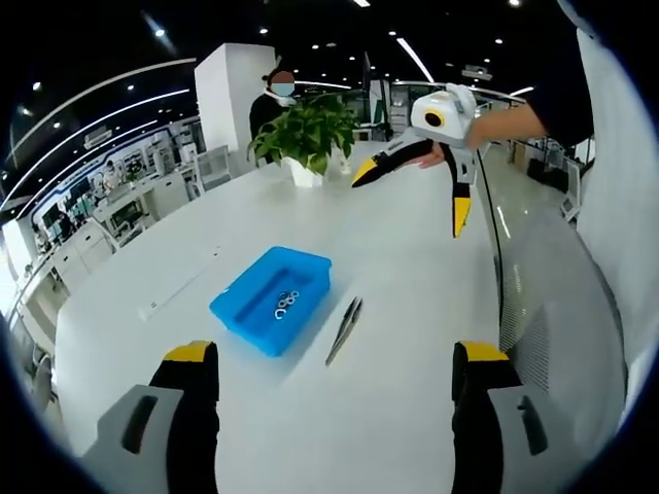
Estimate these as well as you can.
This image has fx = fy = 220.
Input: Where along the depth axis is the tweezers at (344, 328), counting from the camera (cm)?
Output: 28.8
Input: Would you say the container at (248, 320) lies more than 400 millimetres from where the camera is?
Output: no
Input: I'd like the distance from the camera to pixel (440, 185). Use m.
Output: 0.712
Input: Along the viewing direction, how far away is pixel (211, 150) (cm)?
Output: 196.8
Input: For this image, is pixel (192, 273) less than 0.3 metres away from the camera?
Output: no
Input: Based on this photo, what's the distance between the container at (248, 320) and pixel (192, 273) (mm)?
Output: 228
